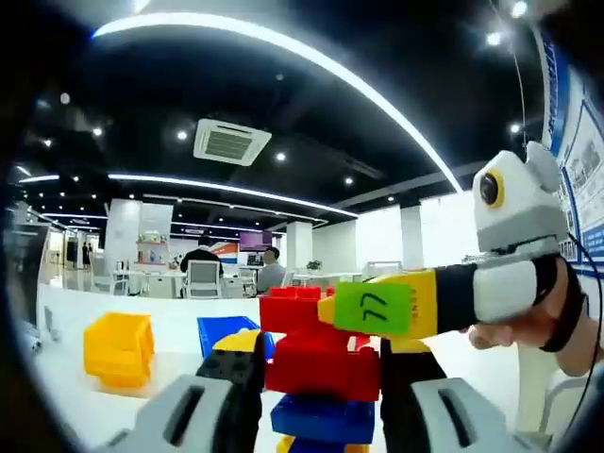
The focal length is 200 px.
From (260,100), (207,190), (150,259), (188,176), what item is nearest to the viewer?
(260,100)

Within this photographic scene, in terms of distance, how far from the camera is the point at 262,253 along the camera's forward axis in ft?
11.421

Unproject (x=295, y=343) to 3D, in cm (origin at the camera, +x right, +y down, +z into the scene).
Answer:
(-1.0, 5.0, 9.1)

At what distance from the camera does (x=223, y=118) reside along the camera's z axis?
1.849 metres

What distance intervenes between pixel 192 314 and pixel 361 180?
4.217 metres

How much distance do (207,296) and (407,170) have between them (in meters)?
4.231

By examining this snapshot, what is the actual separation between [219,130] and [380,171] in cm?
309.4

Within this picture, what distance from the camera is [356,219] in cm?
591.7

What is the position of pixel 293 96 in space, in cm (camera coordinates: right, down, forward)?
(-27.3, -173.2, 186.5)

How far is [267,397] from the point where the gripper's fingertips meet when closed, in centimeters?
20.0

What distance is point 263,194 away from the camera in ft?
13.663

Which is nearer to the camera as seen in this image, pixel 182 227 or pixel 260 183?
pixel 260 183

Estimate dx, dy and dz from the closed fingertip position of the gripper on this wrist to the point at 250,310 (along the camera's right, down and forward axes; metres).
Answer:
(-0.272, 0.226, 0.648)

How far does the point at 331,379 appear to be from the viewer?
8.4 centimetres

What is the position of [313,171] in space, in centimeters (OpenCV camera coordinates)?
(-4.8, -143.2, 375.3)

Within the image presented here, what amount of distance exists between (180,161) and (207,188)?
1.255m

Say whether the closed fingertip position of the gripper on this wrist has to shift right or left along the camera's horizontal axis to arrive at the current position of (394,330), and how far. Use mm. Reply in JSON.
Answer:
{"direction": "right", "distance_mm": 31}

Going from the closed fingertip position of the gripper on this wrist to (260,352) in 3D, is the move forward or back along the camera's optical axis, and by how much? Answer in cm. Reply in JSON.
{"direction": "back", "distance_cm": 3.3}

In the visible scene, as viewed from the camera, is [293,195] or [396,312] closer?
[396,312]

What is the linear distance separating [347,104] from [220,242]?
5.182m

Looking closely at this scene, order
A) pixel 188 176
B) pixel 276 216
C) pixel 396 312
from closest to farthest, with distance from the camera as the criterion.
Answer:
pixel 396 312 < pixel 188 176 < pixel 276 216

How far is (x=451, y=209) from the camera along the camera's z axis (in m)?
3.904

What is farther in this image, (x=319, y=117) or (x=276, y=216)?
(x=276, y=216)

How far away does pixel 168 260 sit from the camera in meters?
2.990

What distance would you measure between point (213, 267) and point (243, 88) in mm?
2265

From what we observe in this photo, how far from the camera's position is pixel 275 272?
8.640 feet

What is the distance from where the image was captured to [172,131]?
75.45 inches
